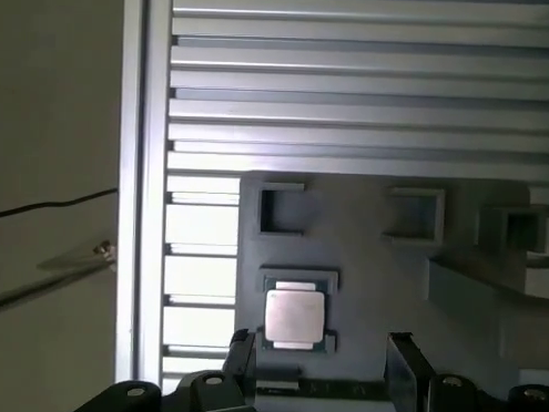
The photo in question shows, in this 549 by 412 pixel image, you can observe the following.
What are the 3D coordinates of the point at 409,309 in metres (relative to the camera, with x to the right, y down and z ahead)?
(0.102, 0.078, 0.325)

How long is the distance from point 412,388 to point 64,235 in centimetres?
122.4

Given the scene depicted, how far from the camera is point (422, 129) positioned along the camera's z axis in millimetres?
330

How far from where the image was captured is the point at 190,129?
33.7 cm

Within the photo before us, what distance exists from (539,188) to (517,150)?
1.34 inches

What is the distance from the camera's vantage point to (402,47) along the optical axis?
329 mm

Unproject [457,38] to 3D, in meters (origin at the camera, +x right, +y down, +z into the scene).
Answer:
(0.138, -0.127, 0.326)

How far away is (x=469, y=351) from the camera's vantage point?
0.33 metres

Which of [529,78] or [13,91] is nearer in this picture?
[529,78]

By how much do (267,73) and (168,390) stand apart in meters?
0.26

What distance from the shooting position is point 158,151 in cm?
33.8

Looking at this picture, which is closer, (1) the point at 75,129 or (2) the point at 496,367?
(2) the point at 496,367

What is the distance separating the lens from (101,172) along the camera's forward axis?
1180 mm

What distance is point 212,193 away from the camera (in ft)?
1.11

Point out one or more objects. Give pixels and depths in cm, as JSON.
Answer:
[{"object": "cpu", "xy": [293, 315], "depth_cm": 31.3}]

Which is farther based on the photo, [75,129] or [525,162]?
[75,129]

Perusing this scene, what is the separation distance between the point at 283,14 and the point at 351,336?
24.8 centimetres

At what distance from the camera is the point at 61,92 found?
1.18 m
